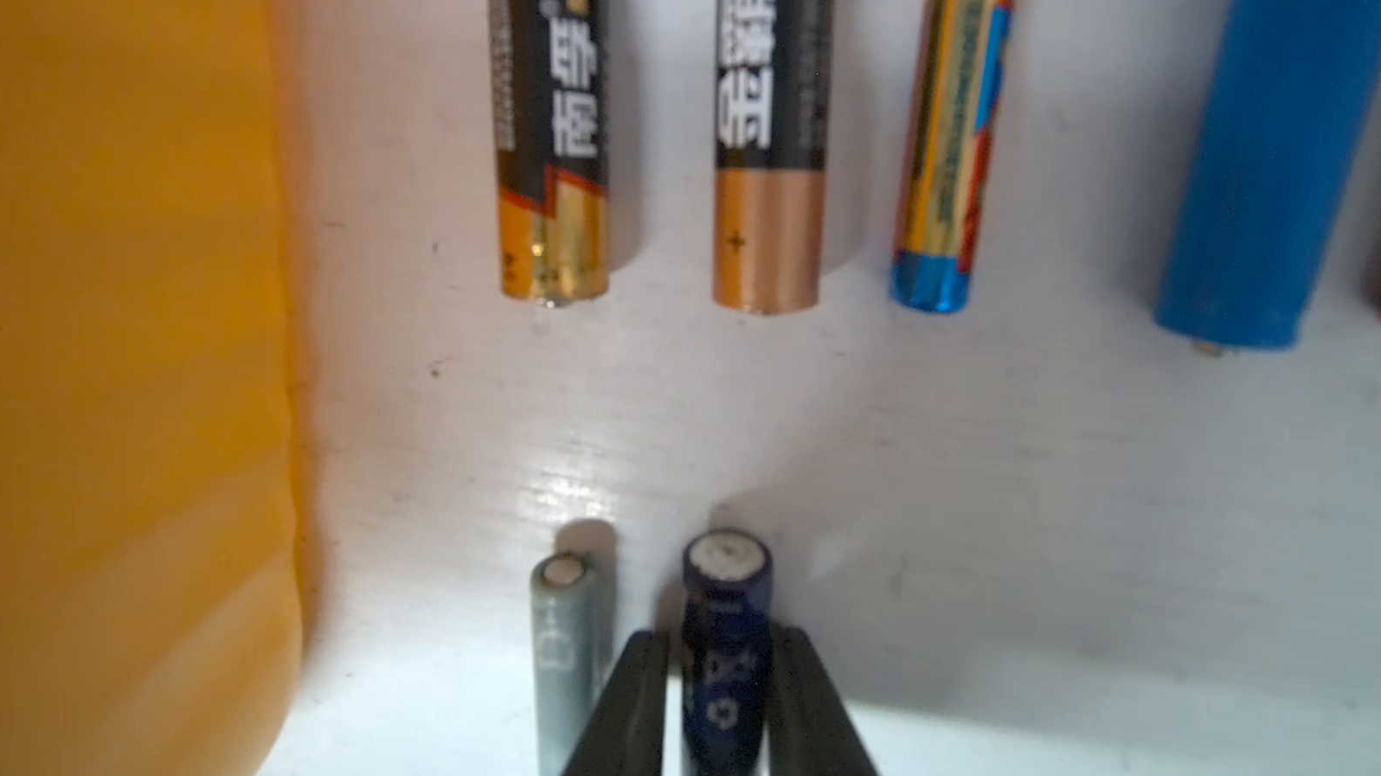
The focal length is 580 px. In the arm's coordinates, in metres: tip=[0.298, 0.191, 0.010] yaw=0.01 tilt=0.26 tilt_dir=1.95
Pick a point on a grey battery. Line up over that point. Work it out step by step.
Grey battery: at (567, 649)
Where the gripper would land: (709, 661)
Error right in the image ≈ -0.021 m
Error up in the image ≈ 0.007 m
Image right, in the arm's axes = (cos(yaw), sin(yaw)) = (cos(0.01), sin(0.01)) = (1.000, 0.010)
Image up, in the arm's axes = (-sin(yaw), cos(yaw)) = (-0.010, 1.000)
Move = error right × image right + error up × image up = -0.021 × (1.000, 0.010) + 0.007 × (-0.010, 1.000) = (-0.021, 0.007) m
Target = tip + move = (0.298, 0.191) + (-0.021, 0.007) = (0.277, 0.198) m
Length of the move = √((-0.021)² + 0.007²) = 0.022 m
Lined up already (within 0.02 m)? 0.022 ≥ 0.02, so no
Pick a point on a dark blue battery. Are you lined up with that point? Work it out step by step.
Dark blue battery: at (724, 594)
Where the gripper would land: (709, 661)
Error right in the image ≈ 0.003 m
Error up in the image ≈ 0.020 m
Image right, in the arm's axes = (cos(yaw), sin(yaw)) = (cos(0.01), sin(0.01)) = (1.000, 0.010)
Image up, in the arm's axes = (-sin(yaw), cos(yaw)) = (-0.010, 1.000)
Move = error right × image right + error up × image up = 0.003 × (1.000, 0.010) + 0.020 × (-0.010, 1.000) = (0.003, 0.020) m
Target = tip + move = (0.298, 0.191) + (0.003, 0.020) = (0.301, 0.211) m
Length of the move = √(0.003² + 0.020²) = 0.02022 m
Lined up (within 0.02 m)? 0.02022 ≥ 0.02, so no
